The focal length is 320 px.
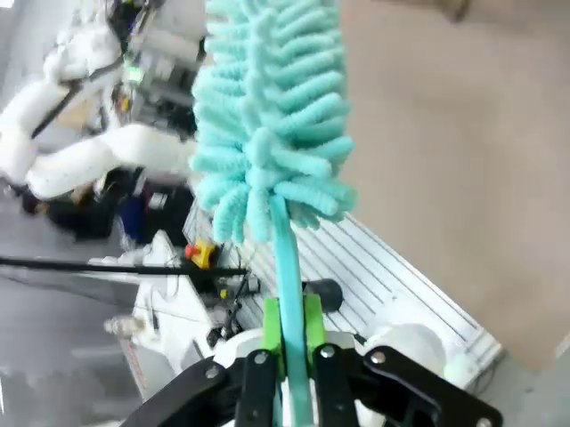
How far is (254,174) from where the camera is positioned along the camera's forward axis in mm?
133

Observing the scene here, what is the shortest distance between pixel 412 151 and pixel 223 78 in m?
0.389

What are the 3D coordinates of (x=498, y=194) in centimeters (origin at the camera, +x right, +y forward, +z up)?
(28.1, 36.0, 3.3)

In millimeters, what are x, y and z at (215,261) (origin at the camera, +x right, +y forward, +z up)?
(-231, 1031, -139)

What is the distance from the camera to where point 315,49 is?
135 millimetres

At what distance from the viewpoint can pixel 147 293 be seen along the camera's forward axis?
46.63 inches

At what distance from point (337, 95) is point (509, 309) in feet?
1.228

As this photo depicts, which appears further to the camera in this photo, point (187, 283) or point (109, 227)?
point (109, 227)

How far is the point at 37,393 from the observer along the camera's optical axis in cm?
180.9

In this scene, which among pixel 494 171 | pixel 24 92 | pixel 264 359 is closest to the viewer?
pixel 264 359

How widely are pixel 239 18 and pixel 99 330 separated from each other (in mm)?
3383

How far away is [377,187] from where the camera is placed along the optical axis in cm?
49.5

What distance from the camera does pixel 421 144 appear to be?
0.444 meters

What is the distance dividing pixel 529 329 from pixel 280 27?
1.399ft

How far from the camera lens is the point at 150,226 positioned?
7.416 ft

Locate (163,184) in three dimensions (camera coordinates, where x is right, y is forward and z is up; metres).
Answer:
(-0.947, 2.360, 0.272)

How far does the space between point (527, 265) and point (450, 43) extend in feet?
1.152

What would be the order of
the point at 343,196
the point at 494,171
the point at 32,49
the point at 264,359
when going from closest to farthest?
1. the point at 264,359
2. the point at 343,196
3. the point at 494,171
4. the point at 32,49

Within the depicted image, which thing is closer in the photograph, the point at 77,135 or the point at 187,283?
the point at 187,283

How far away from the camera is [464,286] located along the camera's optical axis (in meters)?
0.382

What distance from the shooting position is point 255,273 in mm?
905

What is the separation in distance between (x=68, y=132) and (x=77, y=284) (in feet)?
5.539

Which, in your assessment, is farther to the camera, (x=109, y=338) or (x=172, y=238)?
(x=109, y=338)
